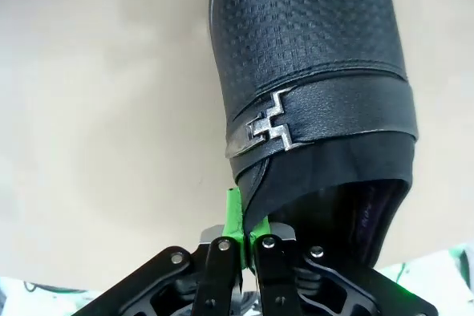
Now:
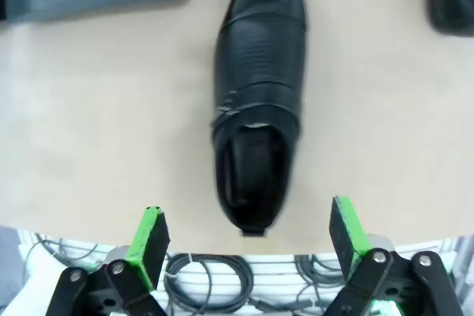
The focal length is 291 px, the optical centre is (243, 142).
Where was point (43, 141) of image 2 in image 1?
out of view
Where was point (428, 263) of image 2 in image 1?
on the gripper
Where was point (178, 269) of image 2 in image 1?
hidden
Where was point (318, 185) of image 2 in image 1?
hidden
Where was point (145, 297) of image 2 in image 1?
on the gripper
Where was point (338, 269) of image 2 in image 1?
hidden
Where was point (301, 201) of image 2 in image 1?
hidden
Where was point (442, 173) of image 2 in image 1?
out of view
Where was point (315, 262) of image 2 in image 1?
hidden
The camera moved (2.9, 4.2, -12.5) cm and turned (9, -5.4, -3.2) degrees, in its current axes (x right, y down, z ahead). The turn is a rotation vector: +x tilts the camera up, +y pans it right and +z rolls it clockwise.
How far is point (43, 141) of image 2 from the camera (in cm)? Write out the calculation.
Same point in image 1: out of view, so can't triangulate
Estimated depth: about 32.9 cm
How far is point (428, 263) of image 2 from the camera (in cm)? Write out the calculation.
Same point in image 1: it moves with the camera, so can't triangulate
Estimated depth: about 8.1 cm
